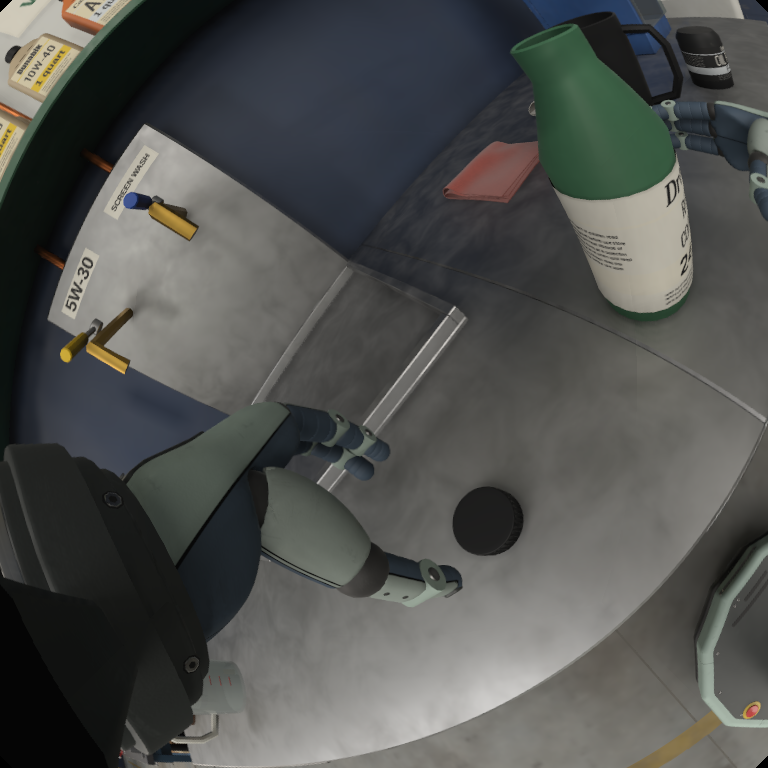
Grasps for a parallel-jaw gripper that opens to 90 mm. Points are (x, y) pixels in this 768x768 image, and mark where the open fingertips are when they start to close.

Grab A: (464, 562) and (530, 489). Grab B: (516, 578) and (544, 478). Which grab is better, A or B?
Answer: A

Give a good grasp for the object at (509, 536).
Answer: [[478, 568], [501, 475]]

